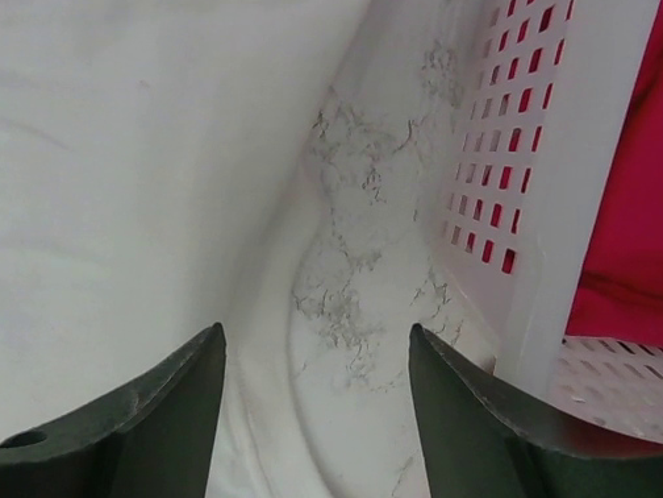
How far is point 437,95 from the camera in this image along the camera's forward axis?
0.654 feet

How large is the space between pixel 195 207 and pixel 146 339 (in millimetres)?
51

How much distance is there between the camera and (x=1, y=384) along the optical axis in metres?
0.17

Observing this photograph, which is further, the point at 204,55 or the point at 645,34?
the point at 204,55

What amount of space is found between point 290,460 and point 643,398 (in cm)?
14.3

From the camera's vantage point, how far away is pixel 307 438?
0.702 feet

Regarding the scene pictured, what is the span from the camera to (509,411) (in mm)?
86

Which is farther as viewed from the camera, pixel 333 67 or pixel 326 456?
pixel 326 456

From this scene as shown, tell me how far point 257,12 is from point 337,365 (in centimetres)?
13.5

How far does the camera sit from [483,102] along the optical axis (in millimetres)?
184

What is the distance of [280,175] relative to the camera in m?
0.18

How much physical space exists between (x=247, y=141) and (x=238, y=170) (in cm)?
1.0

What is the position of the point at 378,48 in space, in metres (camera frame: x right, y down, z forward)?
(0.017, -0.072, 0.188)

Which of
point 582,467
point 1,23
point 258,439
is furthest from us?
point 258,439

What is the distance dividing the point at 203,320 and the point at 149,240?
0.04 metres

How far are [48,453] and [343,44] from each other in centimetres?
15.5

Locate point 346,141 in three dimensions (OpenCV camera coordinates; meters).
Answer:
(0.006, -0.039, 0.192)

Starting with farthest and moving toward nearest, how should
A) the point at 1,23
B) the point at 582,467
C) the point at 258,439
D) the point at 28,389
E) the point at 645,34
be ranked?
the point at 258,439 → the point at 28,389 → the point at 1,23 → the point at 645,34 → the point at 582,467

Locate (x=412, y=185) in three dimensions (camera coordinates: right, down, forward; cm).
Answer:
(3.2, -2.5, 20.4)

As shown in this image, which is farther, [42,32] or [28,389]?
[28,389]

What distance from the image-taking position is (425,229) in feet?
0.69

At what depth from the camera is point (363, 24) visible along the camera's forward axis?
0.604 feet

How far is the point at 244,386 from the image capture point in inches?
7.83
